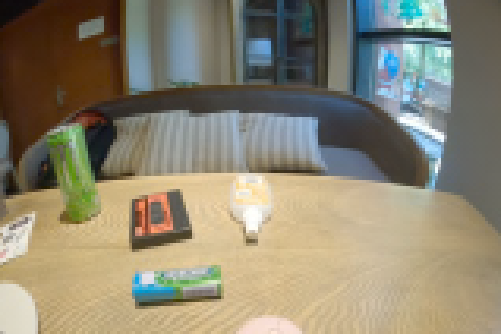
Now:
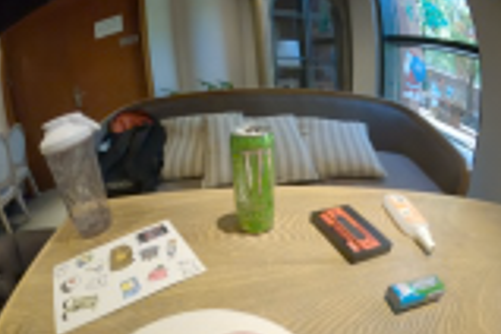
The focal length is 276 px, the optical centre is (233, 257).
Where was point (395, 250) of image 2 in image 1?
[201, 236]
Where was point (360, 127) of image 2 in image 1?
[308, 121]
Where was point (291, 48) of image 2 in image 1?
[263, 47]
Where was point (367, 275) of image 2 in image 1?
[140, 262]
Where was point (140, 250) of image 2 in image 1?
[5, 236]
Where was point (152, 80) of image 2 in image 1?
[128, 79]
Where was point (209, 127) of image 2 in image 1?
[150, 125]
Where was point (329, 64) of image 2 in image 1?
[308, 63]
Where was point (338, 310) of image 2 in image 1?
[84, 293]
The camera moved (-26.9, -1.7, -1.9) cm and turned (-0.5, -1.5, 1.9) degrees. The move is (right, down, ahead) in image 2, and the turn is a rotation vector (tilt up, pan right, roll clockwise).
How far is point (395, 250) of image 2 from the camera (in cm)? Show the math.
Same point in image 1: (201, 236)
Lens distortion: too large to triangulate
Depth by eye ≈ 35.6 cm
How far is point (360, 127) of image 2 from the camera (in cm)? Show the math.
Same point in image 1: (308, 121)
Lens distortion: too large to triangulate
Depth by eye ≈ 115.7 cm
